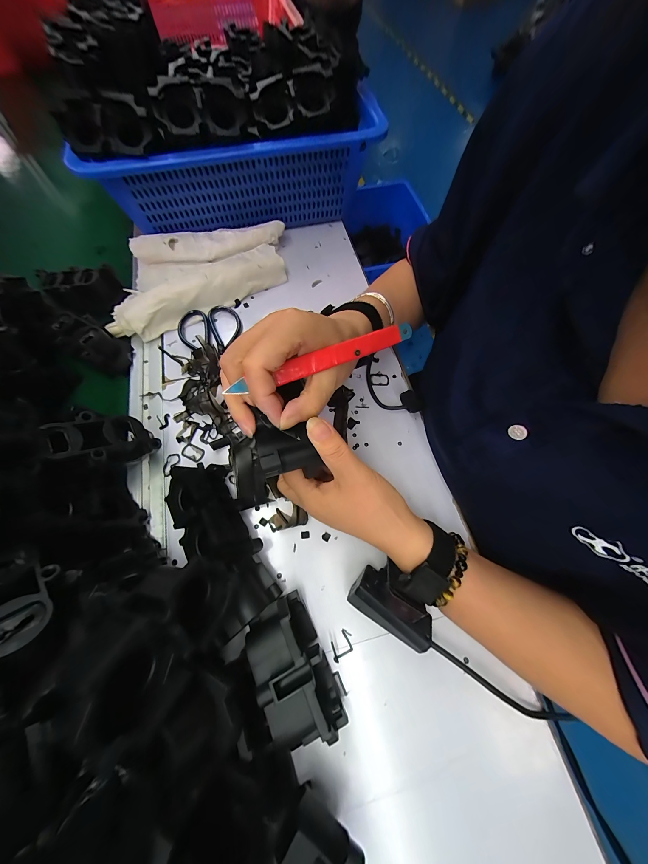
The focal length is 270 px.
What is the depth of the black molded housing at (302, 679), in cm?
22.0
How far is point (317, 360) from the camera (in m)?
0.204
